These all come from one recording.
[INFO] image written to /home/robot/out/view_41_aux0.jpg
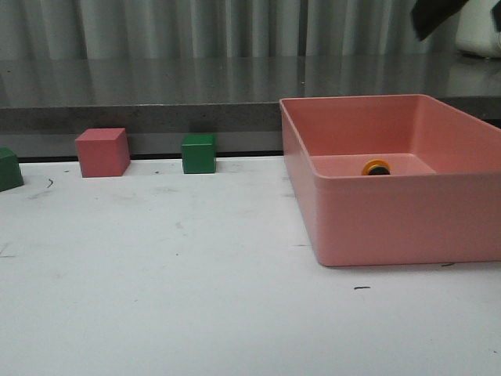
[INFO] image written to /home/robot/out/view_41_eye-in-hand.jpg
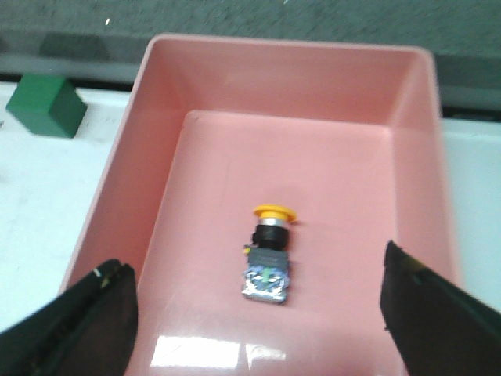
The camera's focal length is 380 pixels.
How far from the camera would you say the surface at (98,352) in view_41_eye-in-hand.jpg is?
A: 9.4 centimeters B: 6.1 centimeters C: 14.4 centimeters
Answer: A
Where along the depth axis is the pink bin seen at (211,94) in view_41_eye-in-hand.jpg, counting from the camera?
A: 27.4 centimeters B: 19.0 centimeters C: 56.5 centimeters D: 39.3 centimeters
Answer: D
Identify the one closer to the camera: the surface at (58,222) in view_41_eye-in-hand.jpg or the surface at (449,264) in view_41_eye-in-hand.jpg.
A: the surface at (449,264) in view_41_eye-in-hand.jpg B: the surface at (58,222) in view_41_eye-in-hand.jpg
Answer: A
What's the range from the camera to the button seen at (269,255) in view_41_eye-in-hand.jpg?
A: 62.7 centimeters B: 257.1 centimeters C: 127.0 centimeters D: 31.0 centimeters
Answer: D
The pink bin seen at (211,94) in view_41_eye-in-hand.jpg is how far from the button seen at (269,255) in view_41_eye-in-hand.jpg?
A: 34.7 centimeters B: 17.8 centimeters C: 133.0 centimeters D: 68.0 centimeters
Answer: B
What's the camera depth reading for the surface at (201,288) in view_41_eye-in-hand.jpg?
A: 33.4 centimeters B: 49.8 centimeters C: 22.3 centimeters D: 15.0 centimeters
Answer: A
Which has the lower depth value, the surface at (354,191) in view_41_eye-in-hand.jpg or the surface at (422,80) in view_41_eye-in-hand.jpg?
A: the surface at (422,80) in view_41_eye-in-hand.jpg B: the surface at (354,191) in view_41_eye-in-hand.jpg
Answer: A
